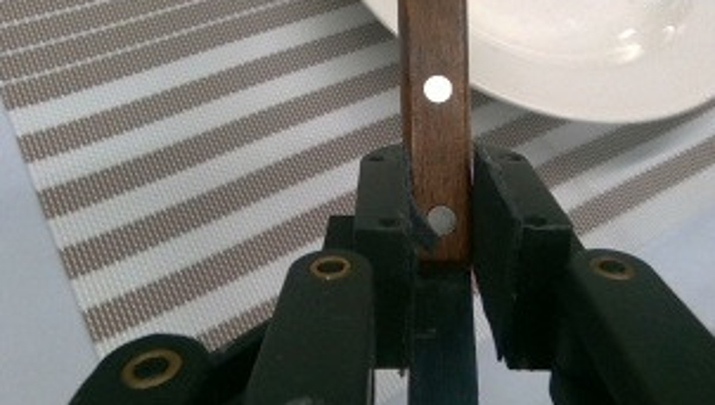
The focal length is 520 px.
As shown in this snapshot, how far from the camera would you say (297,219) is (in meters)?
0.19

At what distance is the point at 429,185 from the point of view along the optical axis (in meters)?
0.10

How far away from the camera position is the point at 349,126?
0.682 ft

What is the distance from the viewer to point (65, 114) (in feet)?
0.64

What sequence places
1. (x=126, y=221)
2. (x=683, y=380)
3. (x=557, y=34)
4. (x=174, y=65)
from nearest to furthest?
1. (x=683, y=380)
2. (x=126, y=221)
3. (x=174, y=65)
4. (x=557, y=34)

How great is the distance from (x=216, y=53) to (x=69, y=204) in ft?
0.26

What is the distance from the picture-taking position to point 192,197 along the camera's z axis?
0.19 meters

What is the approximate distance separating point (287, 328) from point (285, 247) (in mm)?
127

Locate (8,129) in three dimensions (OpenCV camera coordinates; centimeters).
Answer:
(-12.5, -2.6, 19.0)

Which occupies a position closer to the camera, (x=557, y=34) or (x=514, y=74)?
(x=514, y=74)

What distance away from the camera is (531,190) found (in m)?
0.09

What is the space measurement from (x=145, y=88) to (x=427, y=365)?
0.16m

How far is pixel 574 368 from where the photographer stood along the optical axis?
0.242ft

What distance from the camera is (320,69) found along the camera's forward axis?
215mm

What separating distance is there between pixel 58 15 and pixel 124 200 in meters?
0.09

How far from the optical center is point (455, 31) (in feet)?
0.33

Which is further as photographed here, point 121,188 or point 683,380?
point 121,188

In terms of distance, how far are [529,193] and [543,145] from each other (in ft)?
0.48

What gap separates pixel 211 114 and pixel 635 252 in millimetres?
181

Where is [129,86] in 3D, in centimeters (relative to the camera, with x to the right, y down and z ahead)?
(-8.8, -4.5, 20.1)

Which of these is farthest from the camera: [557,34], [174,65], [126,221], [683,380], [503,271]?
[557,34]

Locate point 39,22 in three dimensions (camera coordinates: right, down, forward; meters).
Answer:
(-0.125, -0.071, 0.205)

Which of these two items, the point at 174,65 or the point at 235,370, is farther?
the point at 174,65
